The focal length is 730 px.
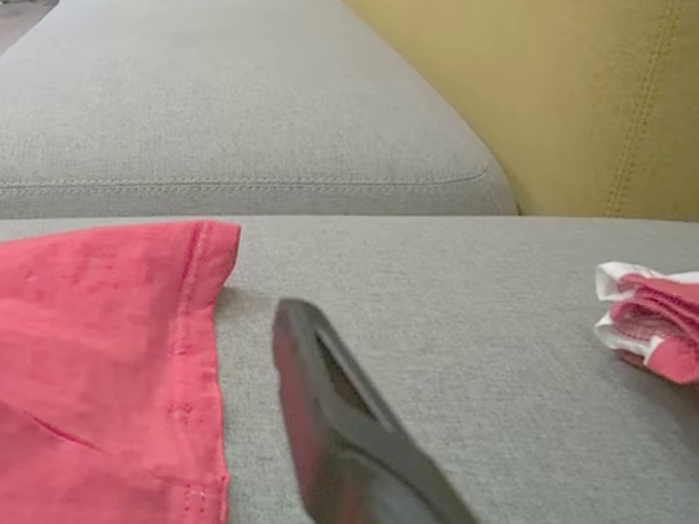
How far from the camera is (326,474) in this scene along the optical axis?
86 mm

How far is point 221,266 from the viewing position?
0.312 m

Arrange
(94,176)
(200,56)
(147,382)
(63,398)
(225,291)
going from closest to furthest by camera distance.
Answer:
(63,398) < (147,382) < (225,291) < (94,176) < (200,56)

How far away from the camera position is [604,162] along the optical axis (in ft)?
2.019

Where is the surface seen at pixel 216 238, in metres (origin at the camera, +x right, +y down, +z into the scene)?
(-0.056, -0.010, 0.315)

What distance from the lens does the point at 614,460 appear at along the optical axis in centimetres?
27.0

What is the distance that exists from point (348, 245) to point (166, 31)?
60.6 centimetres

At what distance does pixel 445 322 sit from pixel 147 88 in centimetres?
45.6

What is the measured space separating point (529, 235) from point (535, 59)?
0.947 feet

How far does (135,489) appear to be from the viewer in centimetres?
19.6

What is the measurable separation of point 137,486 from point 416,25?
2.998 feet

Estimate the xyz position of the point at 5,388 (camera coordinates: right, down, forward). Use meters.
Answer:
(-0.099, 0.038, 0.195)

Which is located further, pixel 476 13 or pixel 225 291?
pixel 476 13

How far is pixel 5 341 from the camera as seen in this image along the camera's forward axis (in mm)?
213

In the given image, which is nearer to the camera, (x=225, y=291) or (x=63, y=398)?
(x=63, y=398)

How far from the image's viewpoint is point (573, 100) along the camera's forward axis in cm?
63.3

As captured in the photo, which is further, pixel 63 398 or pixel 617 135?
pixel 617 135

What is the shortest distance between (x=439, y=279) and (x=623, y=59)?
29.9cm

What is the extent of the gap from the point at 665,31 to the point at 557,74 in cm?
9.9

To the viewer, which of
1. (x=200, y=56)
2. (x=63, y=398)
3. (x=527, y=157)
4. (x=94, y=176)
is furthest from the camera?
(x=200, y=56)

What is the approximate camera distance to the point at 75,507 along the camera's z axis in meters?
0.180

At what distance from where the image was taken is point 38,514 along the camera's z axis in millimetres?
171

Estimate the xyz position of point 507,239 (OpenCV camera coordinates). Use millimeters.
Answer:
(80, -12, 434)
